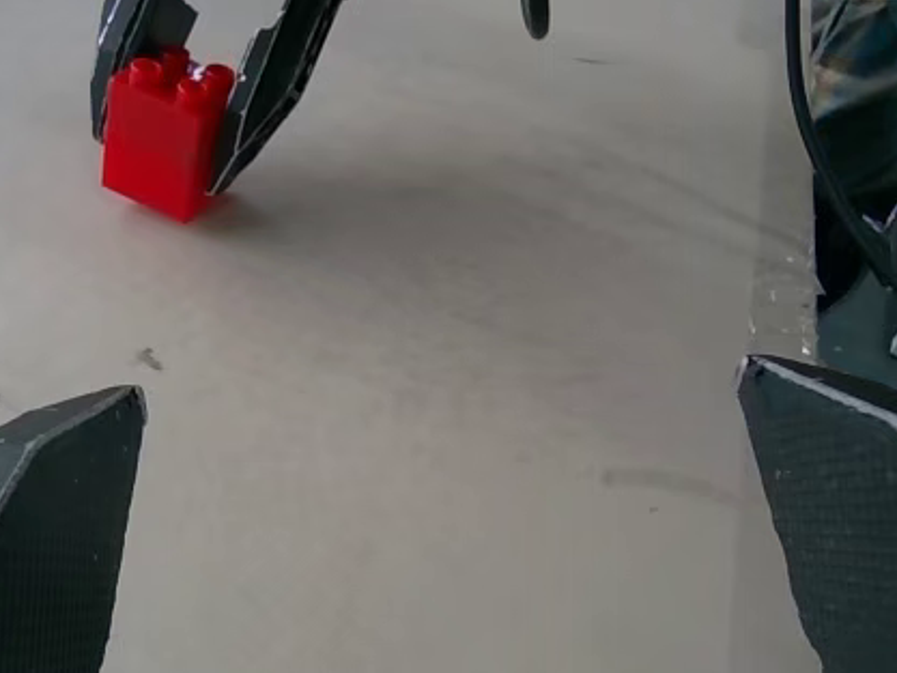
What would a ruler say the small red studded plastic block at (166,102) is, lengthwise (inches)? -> Roughly 1.8 inches.
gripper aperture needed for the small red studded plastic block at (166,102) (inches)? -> About 1.2 inches.
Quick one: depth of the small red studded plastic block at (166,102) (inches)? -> Somewhere near 9.1 inches.
